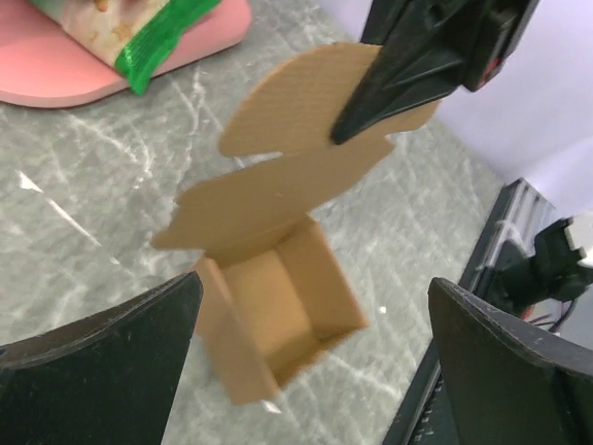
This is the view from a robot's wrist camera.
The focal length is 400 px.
Question: Is the paper box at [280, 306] on the left or right of the gripper as seen in the photo?
Answer: left

Question: Would the gripper have to move left or right to meet the green packet?
Answer: left

Question: Going 20 cm along the direction the fingers point: short of the paper box still? (yes/no)
Answer: no

Question: In the direction the gripper is pointing, how far off is the green packet?
Answer: about 33.4 cm

